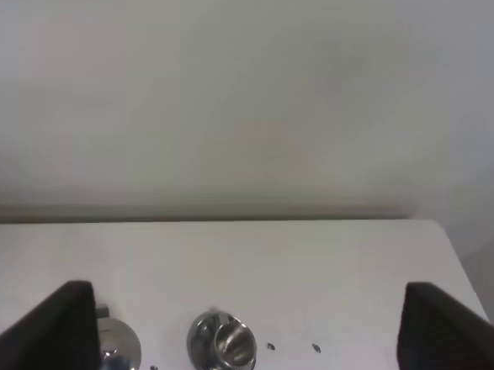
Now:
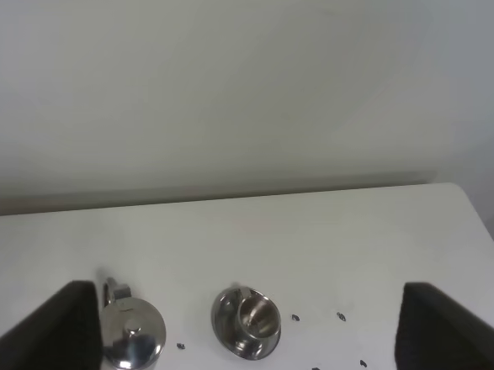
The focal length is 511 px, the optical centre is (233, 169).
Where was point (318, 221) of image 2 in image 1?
[299, 250]
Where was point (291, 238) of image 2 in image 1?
[272, 265]
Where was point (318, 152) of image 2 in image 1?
[304, 181]
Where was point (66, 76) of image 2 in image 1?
[62, 92]
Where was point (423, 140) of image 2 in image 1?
[407, 177]
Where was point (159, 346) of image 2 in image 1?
[133, 368]
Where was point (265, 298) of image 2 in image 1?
[242, 326]
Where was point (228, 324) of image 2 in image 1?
[204, 349]
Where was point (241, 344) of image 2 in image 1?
out of view
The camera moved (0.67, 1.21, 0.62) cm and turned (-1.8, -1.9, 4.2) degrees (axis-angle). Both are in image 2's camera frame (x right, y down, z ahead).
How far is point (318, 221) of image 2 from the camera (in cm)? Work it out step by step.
Same point in image 1: (299, 250)
Lens distortion: small
Corrected for the turn = (299, 250) rotated by (1.8, 1.9, -4.2) degrees = (321, 228)
Disparity in y = 228 − 221 = 7 px, too small to triangulate
Estimated depth ≈ 82.1 cm
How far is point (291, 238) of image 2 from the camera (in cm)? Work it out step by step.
Same point in image 1: (272, 265)
Lens distortion: small
Corrected for the turn = (272, 265) rotated by (1.8, 1.9, -4.2) degrees = (295, 245)
Disparity in y = 245 − 238 = 7 px, too small to triangulate
Estimated depth ≈ 78.2 cm
